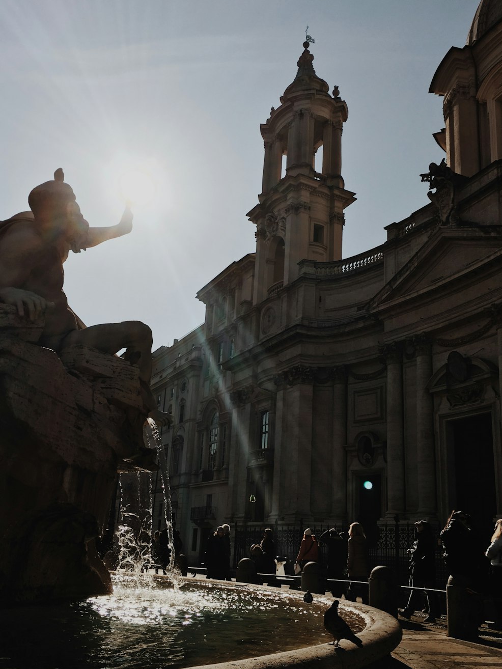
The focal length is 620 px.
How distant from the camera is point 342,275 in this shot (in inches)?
1113

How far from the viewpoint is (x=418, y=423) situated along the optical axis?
21571mm

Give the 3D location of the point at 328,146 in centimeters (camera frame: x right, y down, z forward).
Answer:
(424, -1026, 3422)

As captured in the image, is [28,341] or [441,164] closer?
[28,341]

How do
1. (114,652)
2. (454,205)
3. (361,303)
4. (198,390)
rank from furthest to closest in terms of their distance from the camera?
(198,390) > (361,303) > (454,205) > (114,652)

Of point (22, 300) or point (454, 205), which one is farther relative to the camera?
point (454, 205)

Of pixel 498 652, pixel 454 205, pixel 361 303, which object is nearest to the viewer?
pixel 498 652

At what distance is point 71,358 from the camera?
17.7 feet

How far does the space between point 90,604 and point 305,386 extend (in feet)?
75.0

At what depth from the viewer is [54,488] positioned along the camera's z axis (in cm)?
466

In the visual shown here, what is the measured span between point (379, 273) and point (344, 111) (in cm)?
1269

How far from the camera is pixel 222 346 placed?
39158 millimetres

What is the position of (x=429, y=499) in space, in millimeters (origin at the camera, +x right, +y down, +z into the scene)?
(5864, 5413, 20367)

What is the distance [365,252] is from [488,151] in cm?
627

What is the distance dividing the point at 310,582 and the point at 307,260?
69.1ft

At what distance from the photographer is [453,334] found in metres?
21.6

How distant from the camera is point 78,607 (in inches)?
179

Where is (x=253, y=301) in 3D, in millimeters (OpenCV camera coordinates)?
(128, -1841, 34894)

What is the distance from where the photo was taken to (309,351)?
2775 cm

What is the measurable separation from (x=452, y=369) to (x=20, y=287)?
1791cm

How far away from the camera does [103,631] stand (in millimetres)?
3873

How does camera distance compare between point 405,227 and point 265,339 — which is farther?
point 265,339

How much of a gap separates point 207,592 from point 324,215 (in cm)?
2714
